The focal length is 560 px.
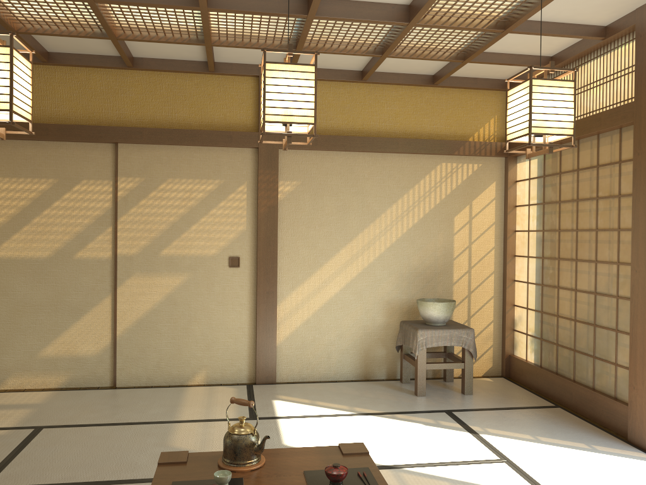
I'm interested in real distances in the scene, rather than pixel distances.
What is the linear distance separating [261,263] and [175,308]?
2.96 ft

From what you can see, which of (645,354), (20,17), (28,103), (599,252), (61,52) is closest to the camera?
(28,103)

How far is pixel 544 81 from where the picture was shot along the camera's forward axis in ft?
8.09

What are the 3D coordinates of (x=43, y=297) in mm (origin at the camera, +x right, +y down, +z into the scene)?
(-2524, 492, 5047)

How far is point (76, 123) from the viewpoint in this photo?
504cm

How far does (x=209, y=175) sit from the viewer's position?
5.24 meters

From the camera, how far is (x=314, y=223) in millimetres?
5398

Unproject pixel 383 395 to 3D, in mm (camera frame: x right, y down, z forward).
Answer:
(536, 1348, 4928)

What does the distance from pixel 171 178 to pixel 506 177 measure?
3.30m

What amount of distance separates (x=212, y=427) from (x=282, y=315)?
1502 millimetres

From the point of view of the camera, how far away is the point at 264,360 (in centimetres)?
527

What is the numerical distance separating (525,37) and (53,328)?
15.6ft

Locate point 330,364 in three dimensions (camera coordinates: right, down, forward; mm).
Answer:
(71, 1181, 5443)

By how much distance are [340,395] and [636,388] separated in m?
2.30

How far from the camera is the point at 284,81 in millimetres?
2284

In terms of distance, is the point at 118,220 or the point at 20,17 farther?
the point at 118,220

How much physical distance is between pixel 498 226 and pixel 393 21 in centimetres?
260

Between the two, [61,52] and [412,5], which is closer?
[412,5]

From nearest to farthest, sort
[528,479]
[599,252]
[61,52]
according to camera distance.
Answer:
[528,479] → [599,252] → [61,52]

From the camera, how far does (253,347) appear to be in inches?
210

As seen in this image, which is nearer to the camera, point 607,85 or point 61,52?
point 607,85

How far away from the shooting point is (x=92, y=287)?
5111 mm

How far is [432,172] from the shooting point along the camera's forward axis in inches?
220
